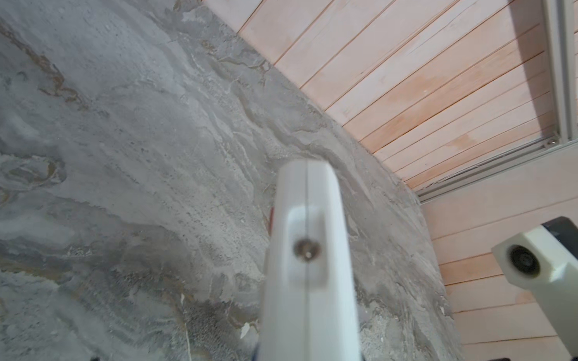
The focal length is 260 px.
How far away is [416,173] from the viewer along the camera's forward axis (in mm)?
758

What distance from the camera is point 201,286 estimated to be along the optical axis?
0.713 ft

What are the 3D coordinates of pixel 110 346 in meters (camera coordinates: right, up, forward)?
(-0.109, -0.095, 0.166)

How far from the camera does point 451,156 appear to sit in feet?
2.31

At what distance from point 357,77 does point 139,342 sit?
1.640 feet

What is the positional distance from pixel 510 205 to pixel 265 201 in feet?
2.37

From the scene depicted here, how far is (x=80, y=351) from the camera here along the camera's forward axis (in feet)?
0.51

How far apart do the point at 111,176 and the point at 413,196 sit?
736mm

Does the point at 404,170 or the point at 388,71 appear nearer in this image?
the point at 388,71

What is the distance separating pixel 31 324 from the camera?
0.15m

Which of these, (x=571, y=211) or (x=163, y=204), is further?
(x=571, y=211)

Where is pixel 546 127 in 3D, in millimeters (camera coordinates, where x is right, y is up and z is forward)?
(655, 126, 621)

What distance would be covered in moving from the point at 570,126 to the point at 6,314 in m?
0.91

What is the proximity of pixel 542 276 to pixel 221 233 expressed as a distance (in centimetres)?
24.5

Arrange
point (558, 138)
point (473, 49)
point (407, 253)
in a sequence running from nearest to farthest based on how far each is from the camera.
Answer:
point (473, 49)
point (407, 253)
point (558, 138)

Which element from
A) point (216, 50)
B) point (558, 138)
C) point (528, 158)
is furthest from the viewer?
point (528, 158)

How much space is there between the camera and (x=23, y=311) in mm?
147

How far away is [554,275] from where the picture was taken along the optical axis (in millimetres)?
151

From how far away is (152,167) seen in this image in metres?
0.23

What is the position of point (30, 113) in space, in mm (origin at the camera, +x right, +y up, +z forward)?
(-171, 42, 186)

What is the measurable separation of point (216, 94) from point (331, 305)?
299mm

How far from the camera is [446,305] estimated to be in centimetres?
60.6
